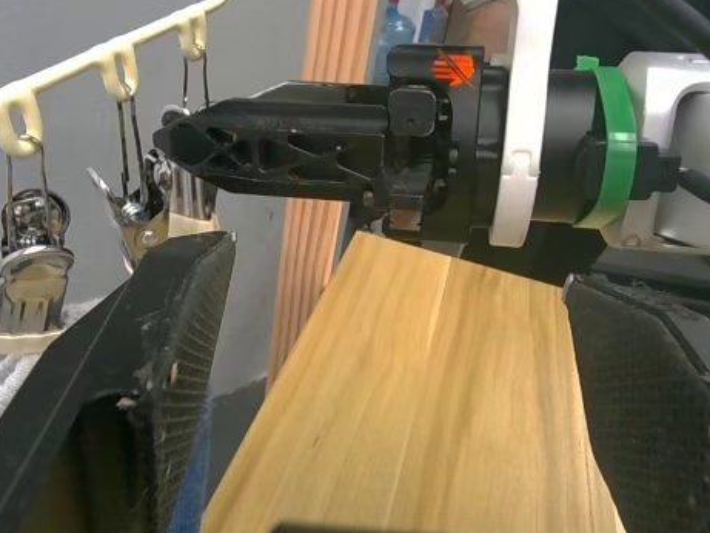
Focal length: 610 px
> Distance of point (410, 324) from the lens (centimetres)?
It's about 51.2 centimetres away.
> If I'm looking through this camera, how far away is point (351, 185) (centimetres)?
Depth: 16.2 centimetres.
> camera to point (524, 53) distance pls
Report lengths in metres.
Looks like 0.147 metres.
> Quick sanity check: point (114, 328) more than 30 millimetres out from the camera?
yes
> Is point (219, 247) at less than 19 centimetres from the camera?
yes
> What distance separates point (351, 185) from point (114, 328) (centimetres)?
Close to 10.1 centimetres.
